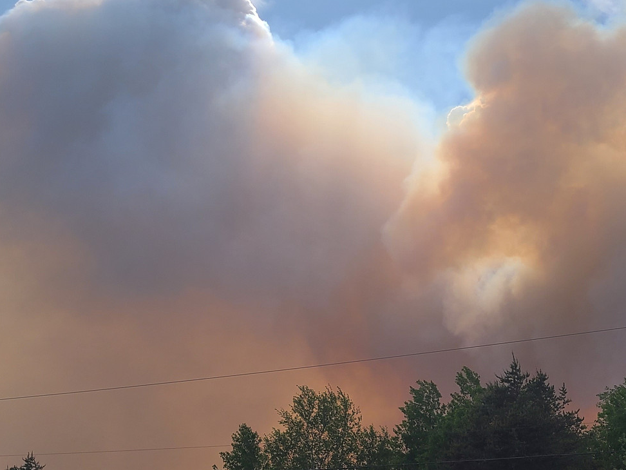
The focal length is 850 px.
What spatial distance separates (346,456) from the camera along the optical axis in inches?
2310

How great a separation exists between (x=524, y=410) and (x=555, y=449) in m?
2.83

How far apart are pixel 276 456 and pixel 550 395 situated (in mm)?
21295

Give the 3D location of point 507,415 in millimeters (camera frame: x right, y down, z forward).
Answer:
(10689, 9901, 45956)

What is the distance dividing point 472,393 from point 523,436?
29991 millimetres

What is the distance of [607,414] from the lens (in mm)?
71417

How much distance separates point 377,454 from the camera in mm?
61363

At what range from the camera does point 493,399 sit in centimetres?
5076

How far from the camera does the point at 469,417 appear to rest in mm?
49415

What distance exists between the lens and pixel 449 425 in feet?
203

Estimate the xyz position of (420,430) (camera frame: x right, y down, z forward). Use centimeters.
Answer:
(980, 1770, 7613)

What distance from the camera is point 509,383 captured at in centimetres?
5756

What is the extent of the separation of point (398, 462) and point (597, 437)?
1542 centimetres

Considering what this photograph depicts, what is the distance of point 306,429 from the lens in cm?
5956

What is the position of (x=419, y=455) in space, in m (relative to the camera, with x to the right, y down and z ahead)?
(8.75, 18.06, 68.77)

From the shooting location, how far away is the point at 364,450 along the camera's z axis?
2338 inches
